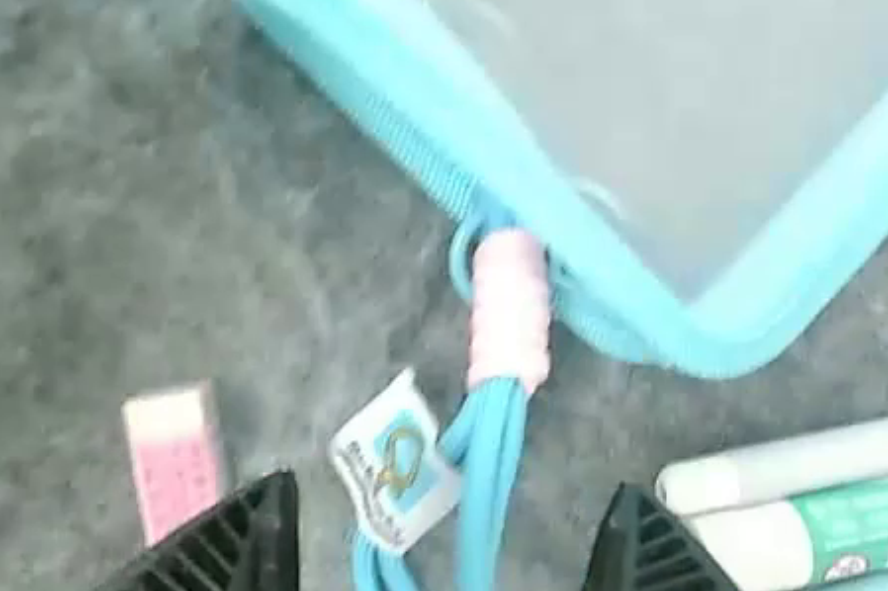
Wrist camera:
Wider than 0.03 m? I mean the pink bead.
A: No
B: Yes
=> A
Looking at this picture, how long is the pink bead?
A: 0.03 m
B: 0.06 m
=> A
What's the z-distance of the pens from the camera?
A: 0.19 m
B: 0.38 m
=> A
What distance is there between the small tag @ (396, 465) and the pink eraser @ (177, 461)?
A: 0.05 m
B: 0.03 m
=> A
